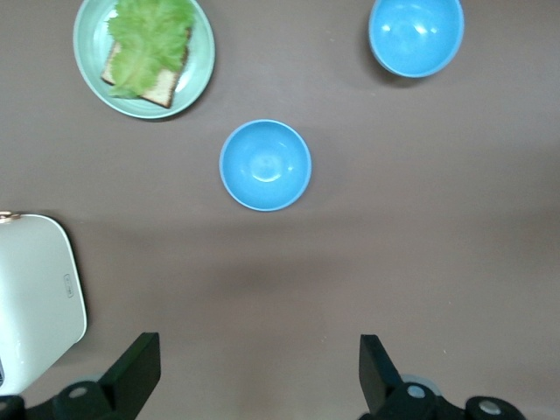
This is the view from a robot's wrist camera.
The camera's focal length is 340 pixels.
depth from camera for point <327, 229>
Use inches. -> roughly 22.7 in
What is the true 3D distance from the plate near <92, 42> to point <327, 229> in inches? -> roughly 18.2 in
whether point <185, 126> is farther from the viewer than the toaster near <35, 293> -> yes
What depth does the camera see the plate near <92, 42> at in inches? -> roughly 19.7 in
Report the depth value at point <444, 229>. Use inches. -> roughly 23.0 in
